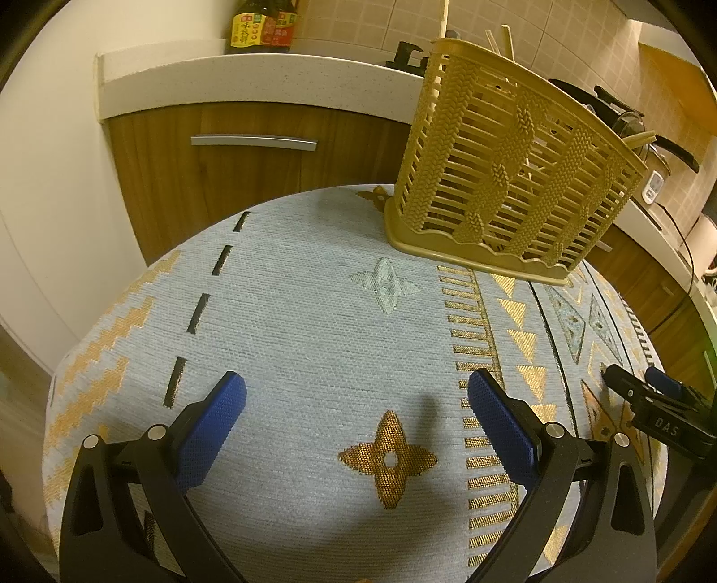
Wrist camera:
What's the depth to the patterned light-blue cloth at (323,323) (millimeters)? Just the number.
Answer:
144
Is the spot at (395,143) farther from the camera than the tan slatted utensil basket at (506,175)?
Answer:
yes
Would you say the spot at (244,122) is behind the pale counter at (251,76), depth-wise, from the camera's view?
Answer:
yes
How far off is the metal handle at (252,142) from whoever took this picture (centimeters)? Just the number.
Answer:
23
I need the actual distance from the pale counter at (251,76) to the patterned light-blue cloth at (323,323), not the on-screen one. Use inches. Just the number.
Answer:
9
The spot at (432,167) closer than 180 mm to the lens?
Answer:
yes
